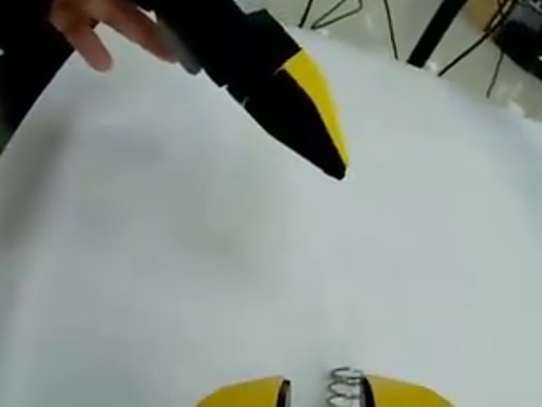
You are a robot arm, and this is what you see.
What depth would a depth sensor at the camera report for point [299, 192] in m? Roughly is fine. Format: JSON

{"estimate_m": 0.21}

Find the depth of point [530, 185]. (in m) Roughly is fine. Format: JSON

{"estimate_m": 0.31}

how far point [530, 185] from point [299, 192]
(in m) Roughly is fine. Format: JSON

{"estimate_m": 0.27}

